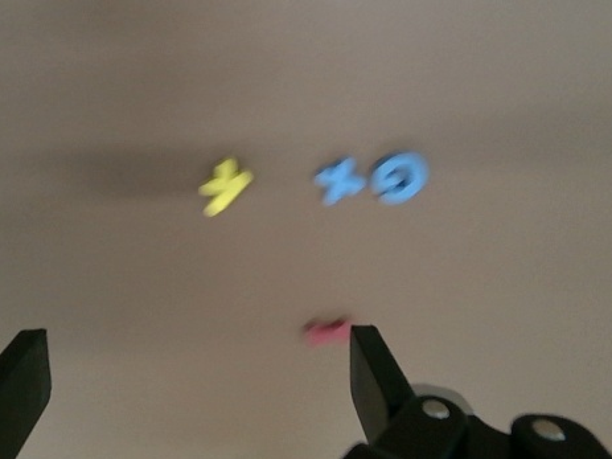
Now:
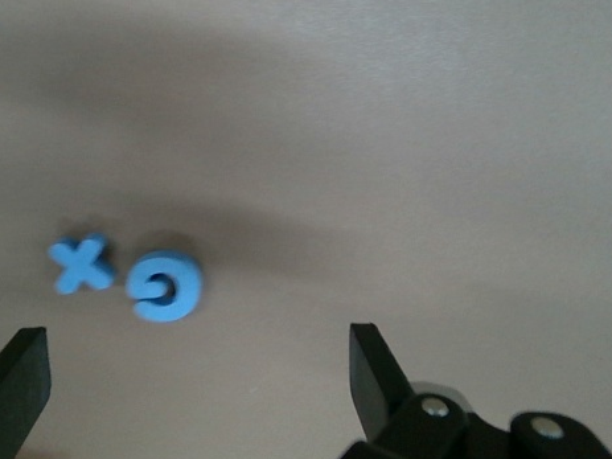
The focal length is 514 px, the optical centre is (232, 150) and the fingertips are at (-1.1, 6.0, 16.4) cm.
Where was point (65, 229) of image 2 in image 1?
[323, 160]
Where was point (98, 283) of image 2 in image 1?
[352, 191]
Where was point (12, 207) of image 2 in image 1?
[283, 157]
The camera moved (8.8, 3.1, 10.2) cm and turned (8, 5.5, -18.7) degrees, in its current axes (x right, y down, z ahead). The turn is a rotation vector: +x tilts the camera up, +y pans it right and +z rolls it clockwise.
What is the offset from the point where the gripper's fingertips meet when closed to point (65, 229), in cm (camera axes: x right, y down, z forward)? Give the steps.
Same point in image 1: (323, 160)
Lens distortion: small
Corrected for the turn = (323, 160) rotated by (-8, -5.5, 18.7) degrees = (255, 252)
Disparity in x = 255 − 65 = 190 px
Pixels from centre = 255 − 232 = 23 px
Depth = (focal length × move right − pixels from centre × move ahead) ÷ disparity = (514 × 8.8 − 23 × 10.2) ÷ 190 = (4523.2 − 234.6) ÷ 190 = 4288.6 ÷ 190 = 22.6 cm
Right of the camera = (x − centre x) × depth ÷ focal length = (65 − 232) × 22.6 ÷ 514 = -7.3 cm
Down from the camera = (y − centre y) × depth ÷ focal length = (229 − 150) × 22.6 ÷ 514 = 3.5 cm
From the fingertips = (right, down, depth) − fingertips = (-7.3, 3.5, 22.6) − (-1.1, 6.0, 16.4) = (-6.2, -2.5, 6.2) cm
Between the fingers? no
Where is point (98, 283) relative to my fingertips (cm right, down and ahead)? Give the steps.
Same point in image 1: (352, 191)
Lens distortion: small
Corrected for the turn = (352, 191) rotated by (-8, -5.5, 18.7) degrees = (273, 291)
Disparity in x = 273 − 98 = 175 px
Pixels from centre = 273 − 232 = 41 px
Depth = (focal length × move right − pixels from centre × move ahead) ÷ disparity = (514 × 8.8 − 41 × 10.2) ÷ 175 = (4523.2 − 418.2) ÷ 175 = 4105 ÷ 175 = 23.5 cm
Right of the camera = (x − centre x) × depth ÷ focal length = (98 − 232) × 23.5 ÷ 514 = -6.1 cm
Down from the camera = (y − centre y) × depth ÷ focal length = (283 − 150) × 23.5 ÷ 514 = 6.1 cm
From the fingertips = (right, down, depth) − fingertips = (-6.1, 6.1, 23.5) − (-1.1, 6.0, 16.4) = (-5.0, 0.1, 7.1) cm
Between the fingers? no
